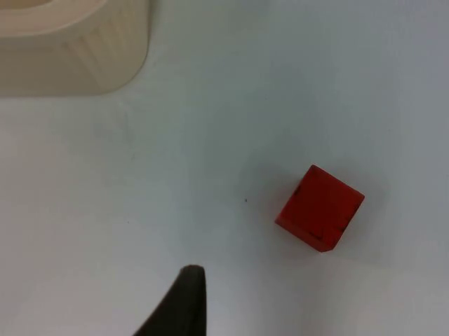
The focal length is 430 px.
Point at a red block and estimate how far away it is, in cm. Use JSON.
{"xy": [320, 208], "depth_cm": 33.6}
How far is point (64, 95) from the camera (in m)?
0.419
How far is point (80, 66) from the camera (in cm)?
35.2
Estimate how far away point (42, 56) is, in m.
0.322
